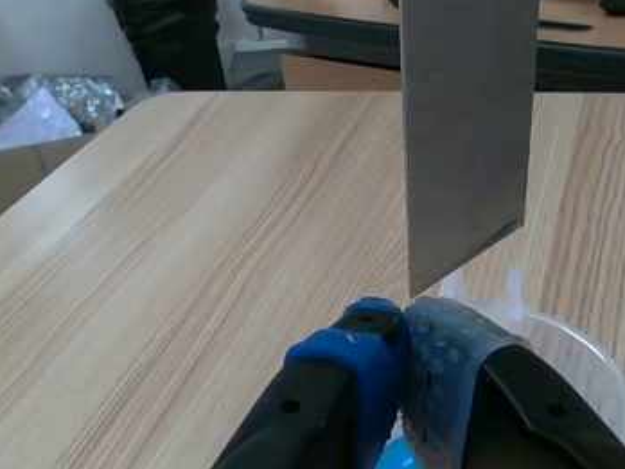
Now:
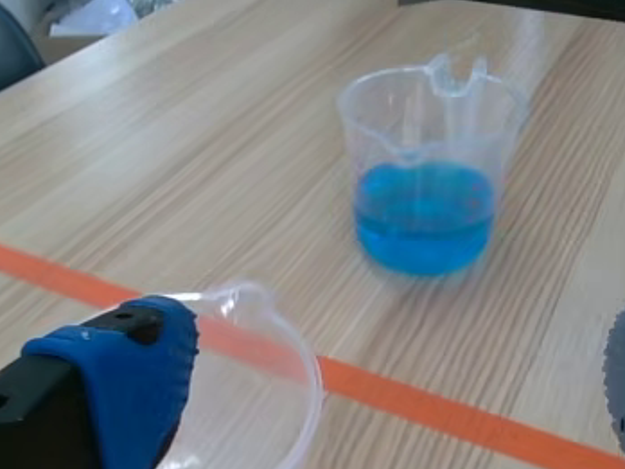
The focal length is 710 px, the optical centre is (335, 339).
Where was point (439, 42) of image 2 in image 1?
hidden
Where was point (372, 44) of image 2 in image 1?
[333, 174]
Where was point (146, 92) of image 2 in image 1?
[48, 302]
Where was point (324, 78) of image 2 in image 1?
[279, 241]
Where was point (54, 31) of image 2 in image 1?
out of view
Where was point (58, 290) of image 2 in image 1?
out of view
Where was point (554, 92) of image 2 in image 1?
[583, 218]
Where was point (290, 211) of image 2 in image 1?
out of view
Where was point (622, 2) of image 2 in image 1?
out of view
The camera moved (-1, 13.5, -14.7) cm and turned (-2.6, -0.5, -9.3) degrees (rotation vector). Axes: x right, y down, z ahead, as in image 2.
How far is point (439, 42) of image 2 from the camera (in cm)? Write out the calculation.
Same point in image 1: hidden, so can't triangulate
Depth by eye ≈ 66.7 cm
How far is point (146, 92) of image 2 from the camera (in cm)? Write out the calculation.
Same point in image 1: (48, 302)
Lens distortion: small
With the camera's turn undone = (48, 302) rotated by (2.6, 0.5, 9.3) degrees = (66, 224)
Parallax in y = 224 - 92 = 132 px
Pixels from centre = 224 - 339 = -115 px
Depth = (focal length · move down - pixels from centre · move ahead) / parallax = (710 · 13.5 - (-115) · (-14.7)) / 132 = (9585 - 1690.5) / 132 = 7894.5 / 132 = 59.8 cm
